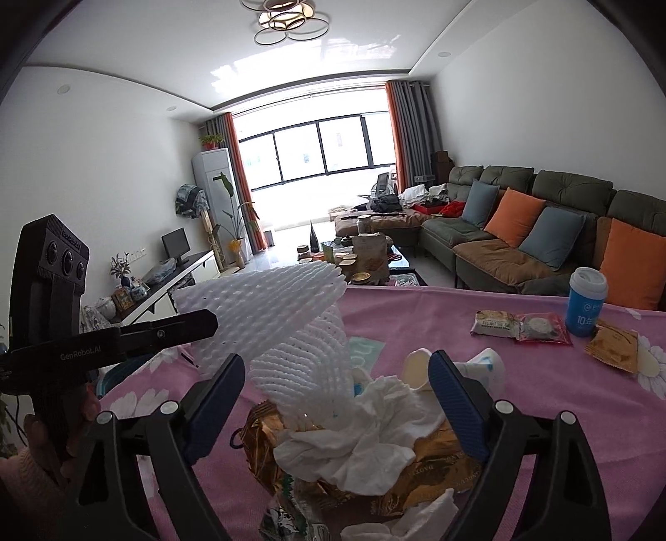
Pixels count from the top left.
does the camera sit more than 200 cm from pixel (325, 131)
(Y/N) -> Y
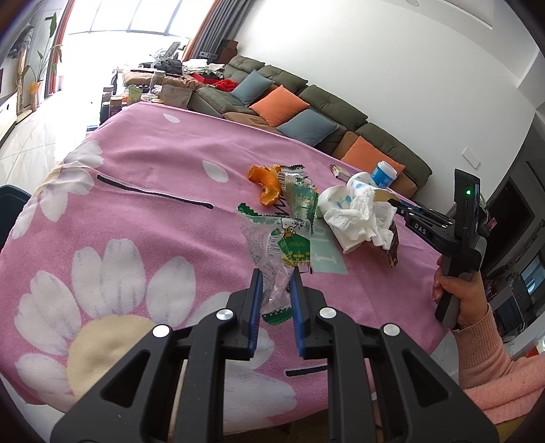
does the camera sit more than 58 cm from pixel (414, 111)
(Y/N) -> Y
